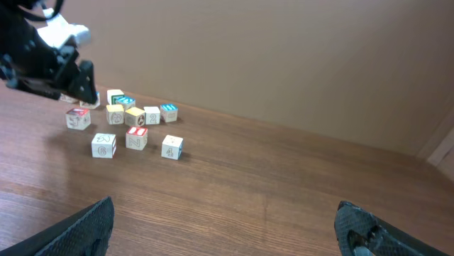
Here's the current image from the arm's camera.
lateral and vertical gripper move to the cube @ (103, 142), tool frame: left: 19.4 cm, down: 10.1 cm
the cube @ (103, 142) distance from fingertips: 32.9 cm
